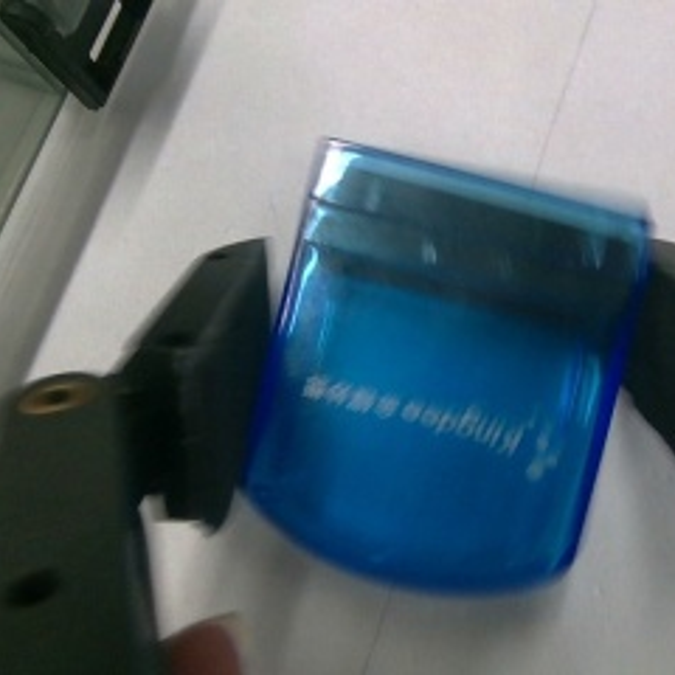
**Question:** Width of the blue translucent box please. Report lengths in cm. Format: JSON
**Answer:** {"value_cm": 4.8}

